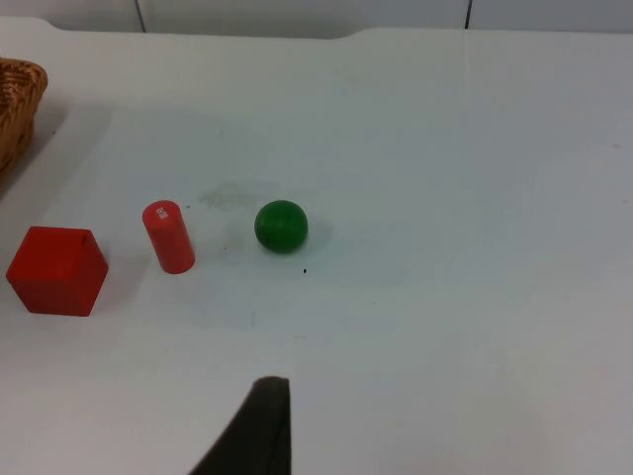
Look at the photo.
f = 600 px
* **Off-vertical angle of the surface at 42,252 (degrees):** 87
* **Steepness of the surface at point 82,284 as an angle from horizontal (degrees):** 90
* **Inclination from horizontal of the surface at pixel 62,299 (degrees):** 89
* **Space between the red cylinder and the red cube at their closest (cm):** 4.2
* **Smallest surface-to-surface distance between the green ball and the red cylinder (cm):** 5.3
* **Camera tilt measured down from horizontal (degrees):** 48
